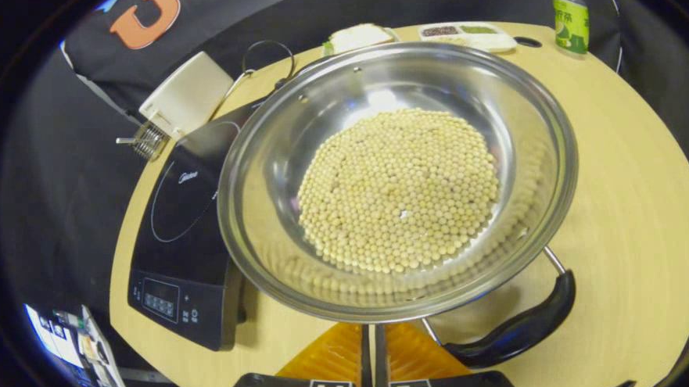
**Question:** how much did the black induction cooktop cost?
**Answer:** Can't tell from a photo

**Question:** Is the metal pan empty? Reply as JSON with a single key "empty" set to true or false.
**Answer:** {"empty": false}

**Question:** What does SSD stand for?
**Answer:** Solid-state drive

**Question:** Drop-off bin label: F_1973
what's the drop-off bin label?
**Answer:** F_1973

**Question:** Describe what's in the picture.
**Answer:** A shiny metal pan holding pale yellow soybean-like beans is tilted above a light wood table, with a black induction cooktop to its left and orange gripper fingers at the bottom edge.

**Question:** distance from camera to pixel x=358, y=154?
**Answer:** 22.8 centimeters

